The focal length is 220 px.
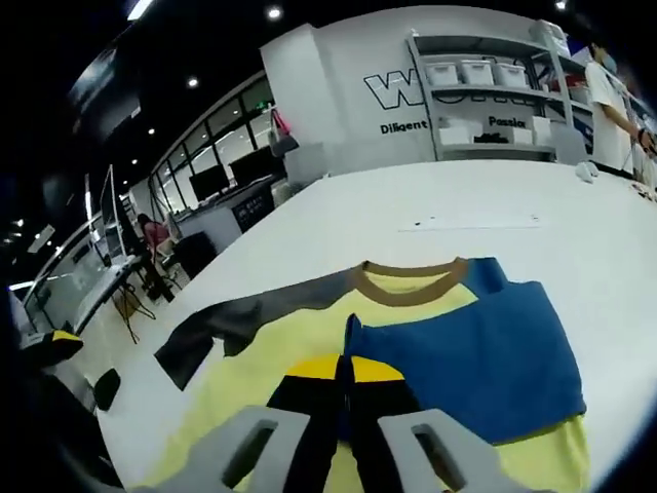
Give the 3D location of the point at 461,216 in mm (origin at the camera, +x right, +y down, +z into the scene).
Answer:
(213, -74, 338)

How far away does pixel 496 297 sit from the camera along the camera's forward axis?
167mm

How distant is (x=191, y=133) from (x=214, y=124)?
32.09 inches

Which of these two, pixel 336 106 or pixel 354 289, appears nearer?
pixel 354 289

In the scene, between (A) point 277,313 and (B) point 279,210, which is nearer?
(A) point 277,313

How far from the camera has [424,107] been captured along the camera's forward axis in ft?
6.002

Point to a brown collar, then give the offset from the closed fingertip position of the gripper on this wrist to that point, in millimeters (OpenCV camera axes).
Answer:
[411, 293], offset (62, -18, 90)

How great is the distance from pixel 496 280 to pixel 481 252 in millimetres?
77

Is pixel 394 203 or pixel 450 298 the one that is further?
pixel 394 203

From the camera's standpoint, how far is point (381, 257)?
0.301 metres

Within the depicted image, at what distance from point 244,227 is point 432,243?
1981 mm

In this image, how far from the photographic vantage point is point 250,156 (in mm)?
2956

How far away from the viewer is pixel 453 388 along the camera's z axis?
4.70 inches

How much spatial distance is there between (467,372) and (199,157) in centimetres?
515.4

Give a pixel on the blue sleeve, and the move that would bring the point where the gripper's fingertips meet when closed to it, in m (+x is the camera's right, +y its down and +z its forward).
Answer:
(482, 359), offset (0.098, 0.024, 0.000)

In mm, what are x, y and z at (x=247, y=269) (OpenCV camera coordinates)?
(-178, 23, 387)

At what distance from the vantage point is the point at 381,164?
7.730 feet

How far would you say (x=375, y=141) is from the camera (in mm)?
2227

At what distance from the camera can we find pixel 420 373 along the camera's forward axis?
0.456 feet
